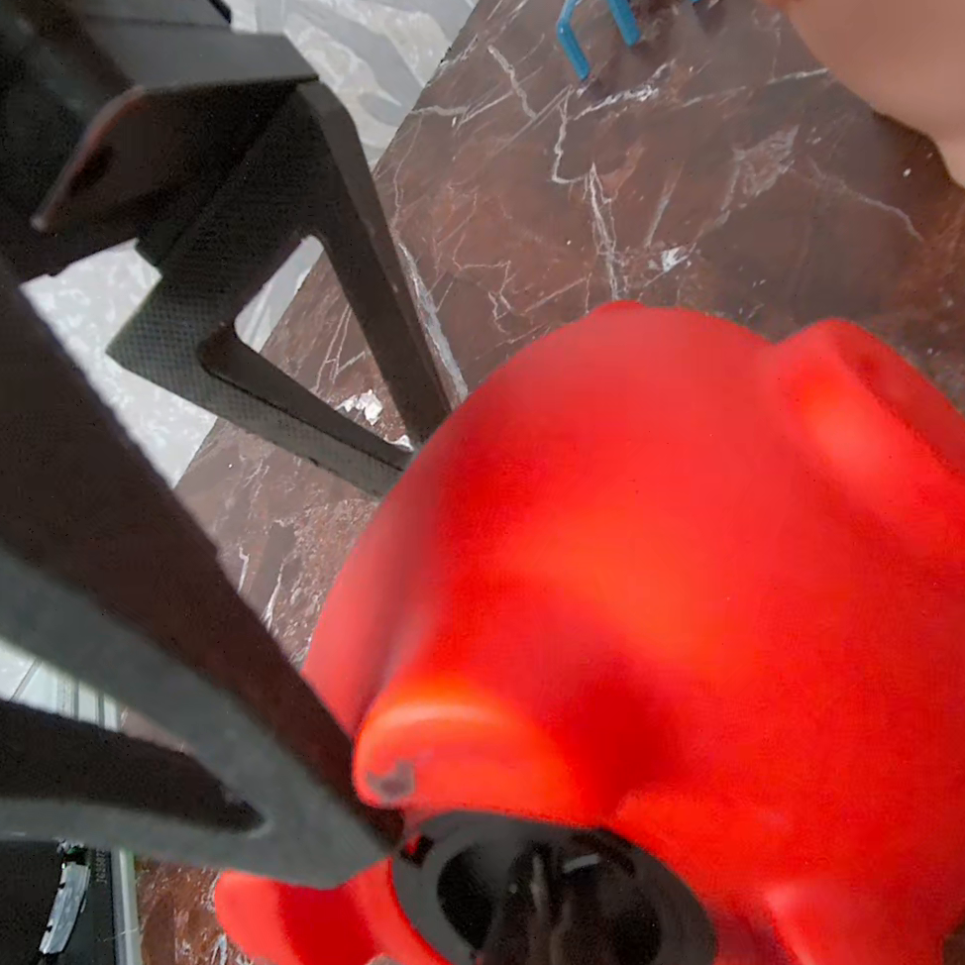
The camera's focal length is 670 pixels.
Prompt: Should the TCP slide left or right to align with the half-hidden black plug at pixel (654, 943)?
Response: Should be right.

